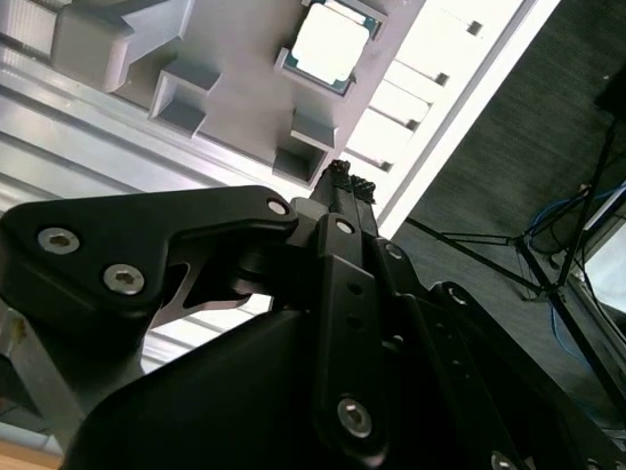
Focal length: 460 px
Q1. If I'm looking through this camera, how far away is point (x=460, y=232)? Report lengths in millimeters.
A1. 1419 mm

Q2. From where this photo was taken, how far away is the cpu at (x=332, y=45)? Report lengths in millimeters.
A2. 301 mm

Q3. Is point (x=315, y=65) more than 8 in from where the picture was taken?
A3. Yes

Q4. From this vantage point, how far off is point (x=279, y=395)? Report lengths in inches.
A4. 2.8 in

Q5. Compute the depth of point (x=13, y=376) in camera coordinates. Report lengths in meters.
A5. 0.082 m

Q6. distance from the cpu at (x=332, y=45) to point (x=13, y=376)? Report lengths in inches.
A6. 10.8 in

